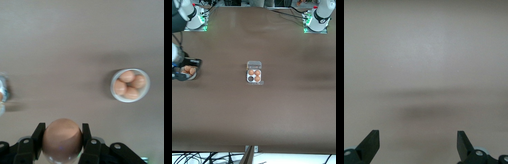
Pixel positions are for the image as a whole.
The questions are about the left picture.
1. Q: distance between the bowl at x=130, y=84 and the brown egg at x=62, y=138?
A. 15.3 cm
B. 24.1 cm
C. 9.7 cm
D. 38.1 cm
D. 38.1 cm
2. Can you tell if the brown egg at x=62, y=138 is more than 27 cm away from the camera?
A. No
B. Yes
A. No
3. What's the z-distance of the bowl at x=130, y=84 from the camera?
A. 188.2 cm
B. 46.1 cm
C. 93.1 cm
B. 46.1 cm
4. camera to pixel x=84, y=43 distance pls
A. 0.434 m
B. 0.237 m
A. 0.434 m
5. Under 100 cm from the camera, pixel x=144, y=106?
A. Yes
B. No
A. Yes
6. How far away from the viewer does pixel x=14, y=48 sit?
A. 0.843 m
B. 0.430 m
B. 0.430 m
